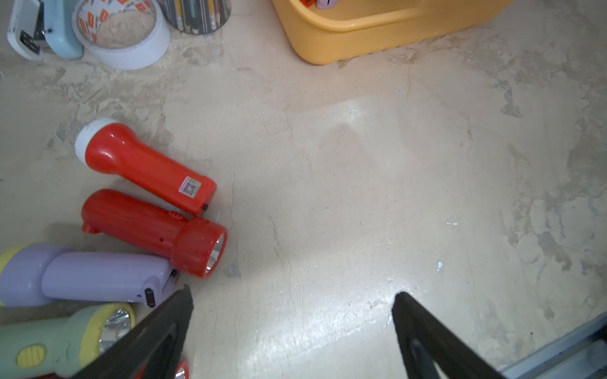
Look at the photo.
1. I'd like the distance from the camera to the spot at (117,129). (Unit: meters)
0.193
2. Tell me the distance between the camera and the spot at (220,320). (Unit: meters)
0.201
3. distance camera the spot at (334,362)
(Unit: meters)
0.204
